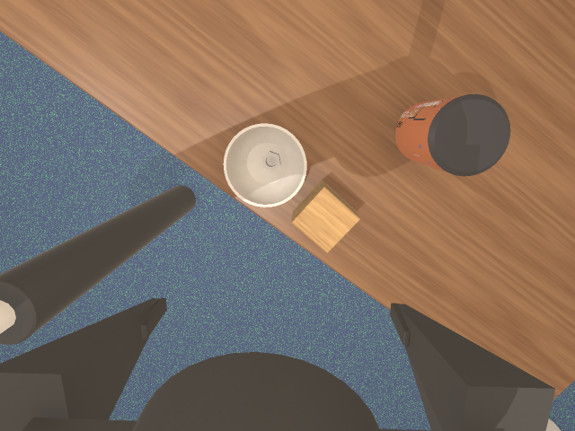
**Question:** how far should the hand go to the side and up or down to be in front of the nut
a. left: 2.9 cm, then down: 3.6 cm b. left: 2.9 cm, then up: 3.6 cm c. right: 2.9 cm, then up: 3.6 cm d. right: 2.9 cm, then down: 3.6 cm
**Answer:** b

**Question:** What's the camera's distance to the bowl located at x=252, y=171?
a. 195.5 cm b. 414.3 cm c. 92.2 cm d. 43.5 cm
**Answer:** d

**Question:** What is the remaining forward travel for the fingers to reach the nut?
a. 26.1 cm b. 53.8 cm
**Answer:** a

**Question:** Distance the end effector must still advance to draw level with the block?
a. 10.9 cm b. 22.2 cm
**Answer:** b

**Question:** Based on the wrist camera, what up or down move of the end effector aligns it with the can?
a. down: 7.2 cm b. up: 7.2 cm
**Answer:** b

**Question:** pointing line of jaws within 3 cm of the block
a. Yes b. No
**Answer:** b

